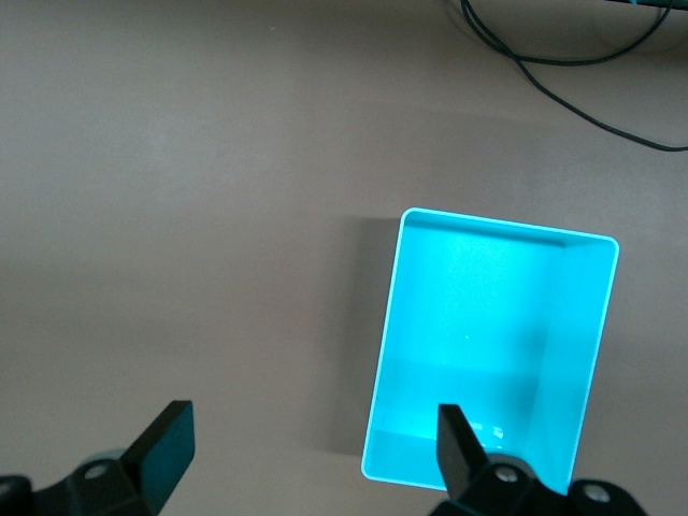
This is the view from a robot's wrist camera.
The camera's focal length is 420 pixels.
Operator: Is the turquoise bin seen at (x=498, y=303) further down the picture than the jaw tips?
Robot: no
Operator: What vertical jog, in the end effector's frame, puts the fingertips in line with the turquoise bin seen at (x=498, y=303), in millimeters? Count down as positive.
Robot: 42
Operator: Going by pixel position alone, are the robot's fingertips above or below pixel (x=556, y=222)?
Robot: below
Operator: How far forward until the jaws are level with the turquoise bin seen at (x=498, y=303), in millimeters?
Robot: 379
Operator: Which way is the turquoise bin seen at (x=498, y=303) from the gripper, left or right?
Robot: right
